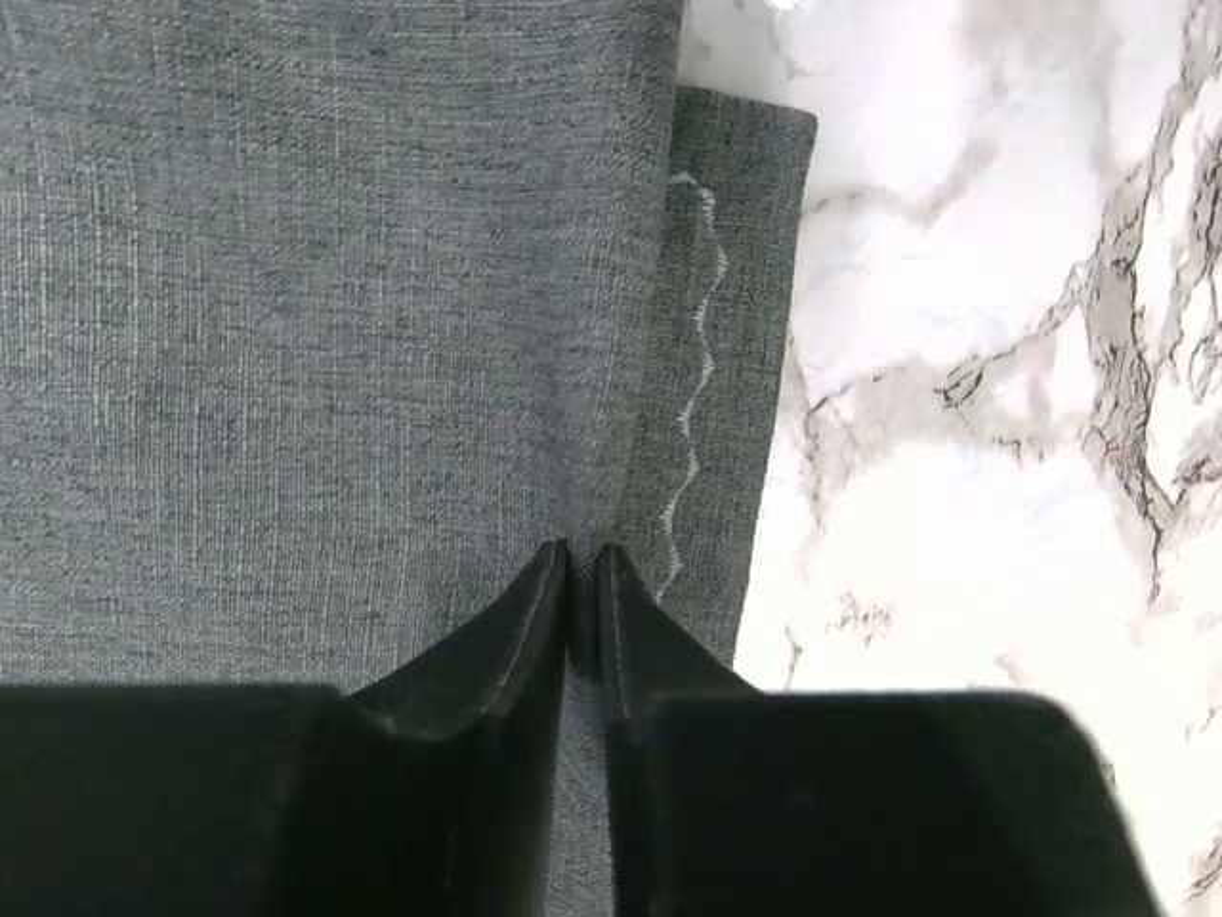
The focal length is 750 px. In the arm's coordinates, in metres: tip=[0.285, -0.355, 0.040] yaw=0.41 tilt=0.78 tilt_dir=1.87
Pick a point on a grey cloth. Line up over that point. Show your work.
Grey cloth: pixel (363, 268)
Going straight down, the gripper lands at: (578, 542)
Gap right in the image ≈ -0.043 m
Gap up in the image ≈ 0.058 m
Image right, in the arm's axes = (cos(yaw), sin(yaw)) = (cos(0.41), sin(0.41)) = (0.917, 0.399)
Image up, in the arm's axes = (-sin(yaw), cos(yaw)) = (-0.399, 0.917)
Move = gap right × image right + gap up × image up = -0.043 × (0.917, 0.399) + 0.058 × (-0.399, 0.917) = (-0.063, 0.036) m
New position = tip + move = (0.285, -0.355) + (-0.063, 0.036) = (0.222, -0.319) m
Distance to move = √((-0.063)² + 0.036²) = 0.073 m
Lined up already (within 0.02 m)? 0.073 ≥ 0.02, so no
